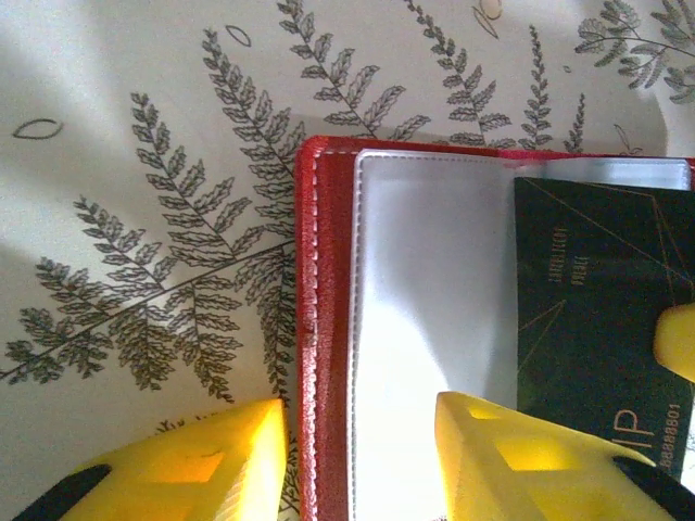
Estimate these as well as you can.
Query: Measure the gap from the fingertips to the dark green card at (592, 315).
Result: Looks like 67 millimeters.
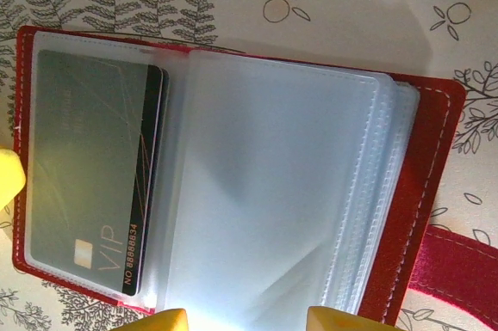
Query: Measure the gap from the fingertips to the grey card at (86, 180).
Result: Looks like 81 millimeters.
